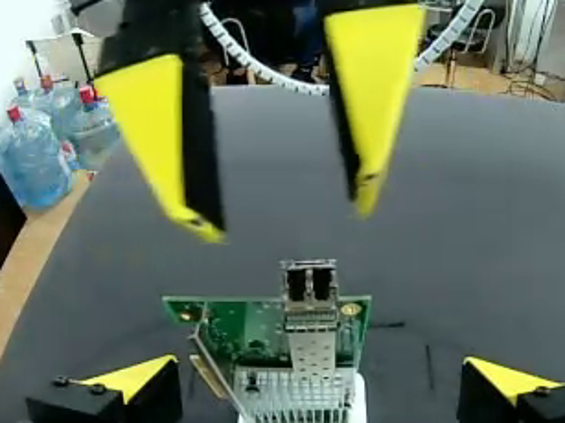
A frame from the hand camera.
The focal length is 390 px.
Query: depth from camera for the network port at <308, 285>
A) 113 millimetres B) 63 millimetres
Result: A
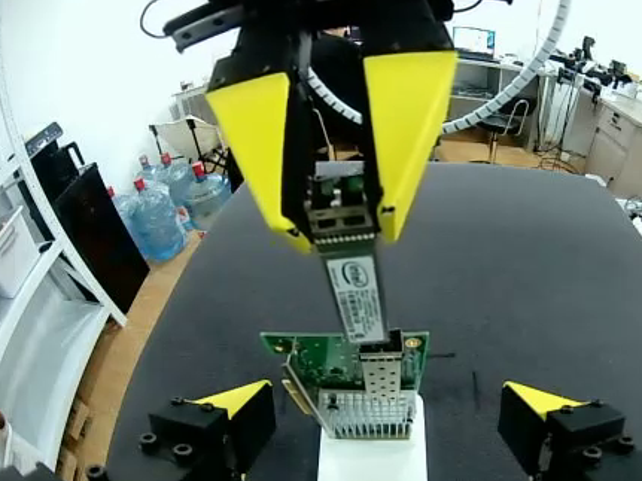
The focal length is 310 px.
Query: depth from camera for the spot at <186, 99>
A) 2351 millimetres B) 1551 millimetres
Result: A
